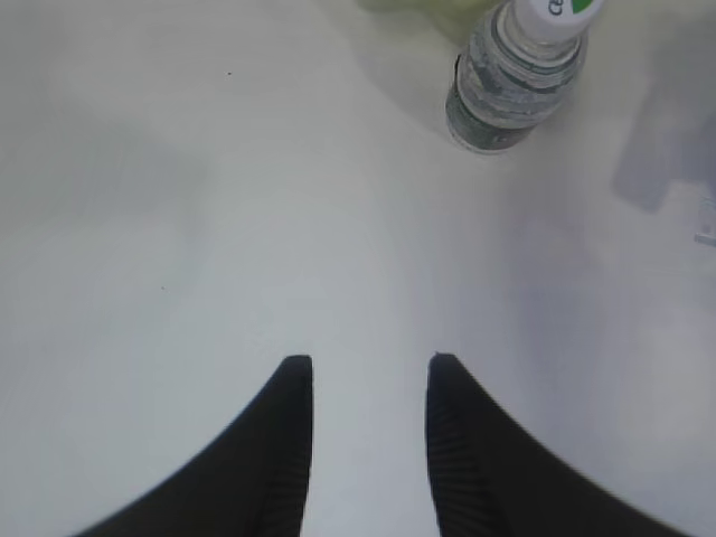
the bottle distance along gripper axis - 6.6 inches.
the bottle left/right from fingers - Right by 2.7 inches.
